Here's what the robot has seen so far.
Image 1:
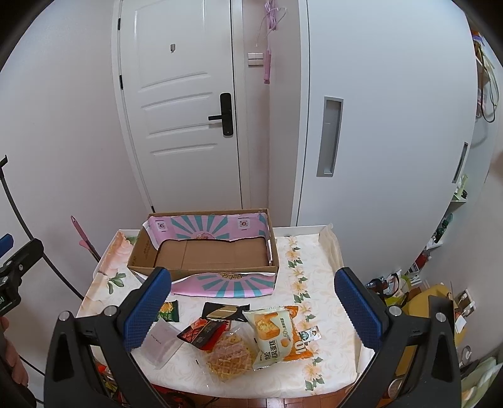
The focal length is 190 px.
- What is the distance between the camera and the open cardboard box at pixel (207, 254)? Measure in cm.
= 47.8
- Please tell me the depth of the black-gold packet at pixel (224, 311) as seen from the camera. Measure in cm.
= 35.6
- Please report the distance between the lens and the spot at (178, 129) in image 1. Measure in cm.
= 108.1
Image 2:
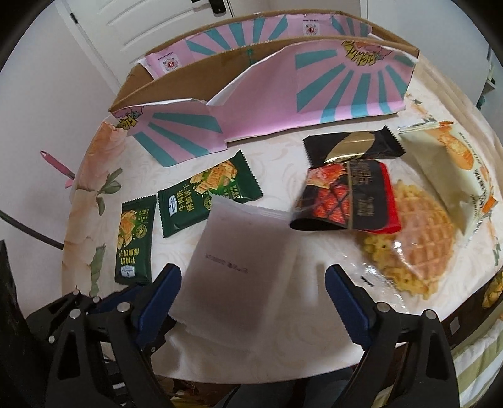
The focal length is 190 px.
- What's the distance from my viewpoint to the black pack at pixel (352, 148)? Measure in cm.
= 15.1
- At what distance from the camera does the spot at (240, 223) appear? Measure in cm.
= 14.9
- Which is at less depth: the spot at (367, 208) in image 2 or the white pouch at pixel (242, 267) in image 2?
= spot at (367, 208) in image 2
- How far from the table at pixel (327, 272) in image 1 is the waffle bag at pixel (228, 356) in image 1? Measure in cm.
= 29.3
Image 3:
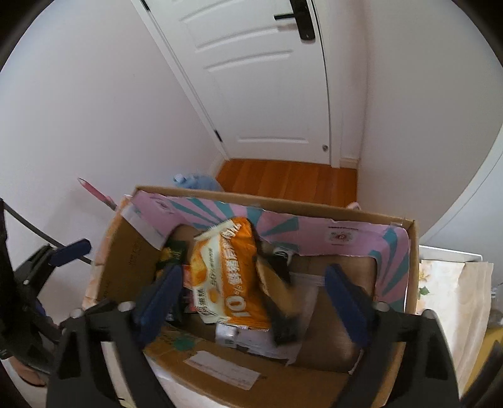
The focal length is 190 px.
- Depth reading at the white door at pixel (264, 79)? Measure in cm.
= 77.5
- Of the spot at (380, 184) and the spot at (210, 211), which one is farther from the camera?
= spot at (380, 184)
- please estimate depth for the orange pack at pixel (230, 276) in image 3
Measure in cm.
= 16.6
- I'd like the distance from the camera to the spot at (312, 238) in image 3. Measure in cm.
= 17.3
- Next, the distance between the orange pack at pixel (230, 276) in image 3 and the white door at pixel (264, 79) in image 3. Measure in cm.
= 94.7
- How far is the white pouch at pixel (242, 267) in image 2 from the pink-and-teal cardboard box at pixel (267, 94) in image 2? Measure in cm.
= 13.8
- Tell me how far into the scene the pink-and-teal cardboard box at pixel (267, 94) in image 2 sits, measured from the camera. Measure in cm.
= 13.7
